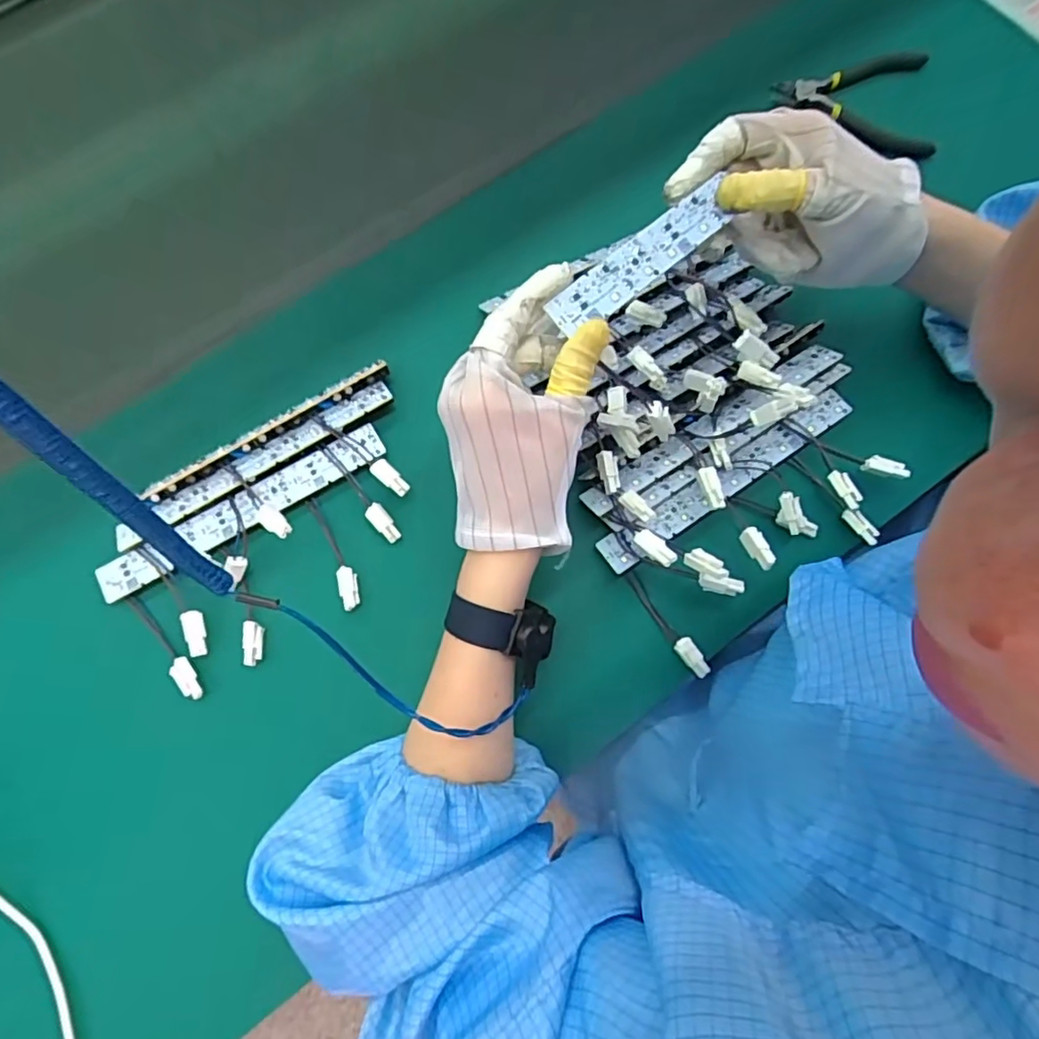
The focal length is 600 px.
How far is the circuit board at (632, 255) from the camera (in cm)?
30.6
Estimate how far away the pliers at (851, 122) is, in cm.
46.5
